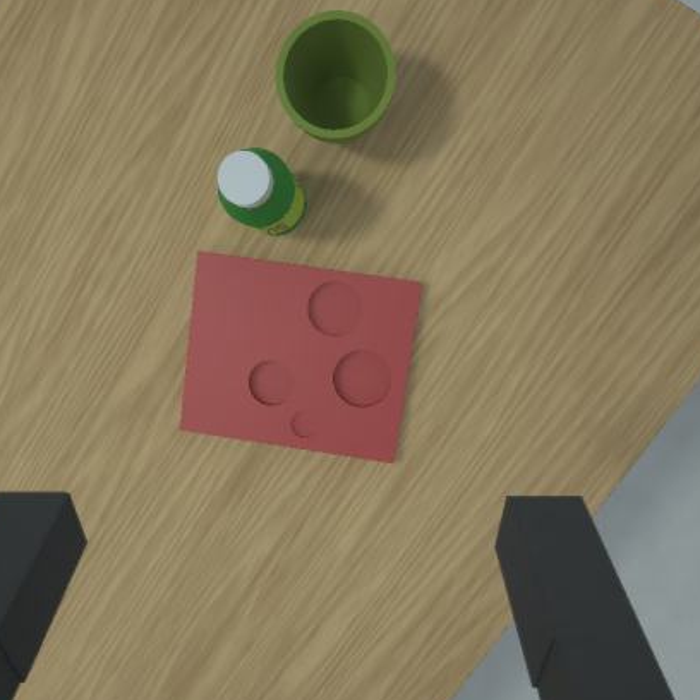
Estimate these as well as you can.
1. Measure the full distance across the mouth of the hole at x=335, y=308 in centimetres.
4
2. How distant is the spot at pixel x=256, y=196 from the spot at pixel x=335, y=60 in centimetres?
13
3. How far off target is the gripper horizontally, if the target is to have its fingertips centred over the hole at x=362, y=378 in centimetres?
2
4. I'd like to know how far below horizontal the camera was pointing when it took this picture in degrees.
83
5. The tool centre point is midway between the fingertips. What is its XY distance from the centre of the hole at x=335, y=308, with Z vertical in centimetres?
3
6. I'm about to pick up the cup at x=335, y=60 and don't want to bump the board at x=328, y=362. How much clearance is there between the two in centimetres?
9
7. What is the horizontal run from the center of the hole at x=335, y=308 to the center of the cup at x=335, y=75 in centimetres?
14
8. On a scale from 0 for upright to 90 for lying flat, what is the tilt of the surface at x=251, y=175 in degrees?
90
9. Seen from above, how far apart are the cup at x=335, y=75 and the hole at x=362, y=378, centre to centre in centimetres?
20
